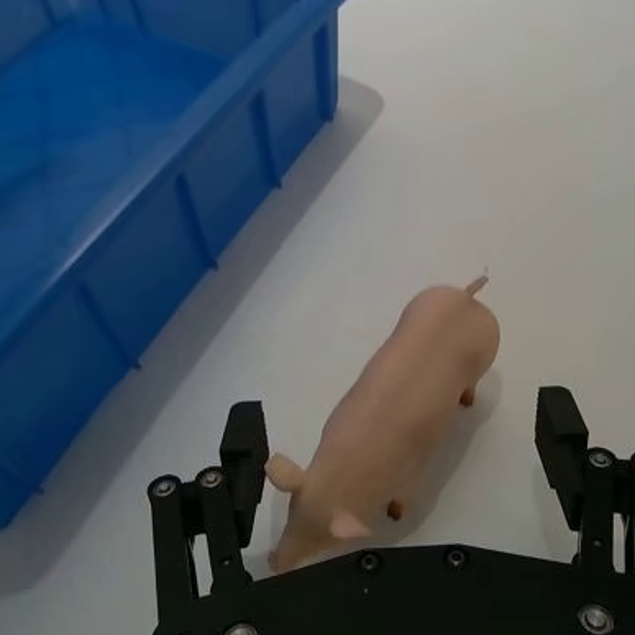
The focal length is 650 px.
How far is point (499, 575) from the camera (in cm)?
10.7
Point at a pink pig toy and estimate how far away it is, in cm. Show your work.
Position in the image: (388, 427)
Edges: (269, 561), (491, 312)
Size in the image = √((491 - 269)² + (561 - 312)²) = 334 px
Physical size ≈ 8.8 cm
Distance = focal length × physical size / size in the image = 650 × 8.8 / 334 = 17.1 cm
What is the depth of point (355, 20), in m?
0.352
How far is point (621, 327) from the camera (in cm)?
23.9
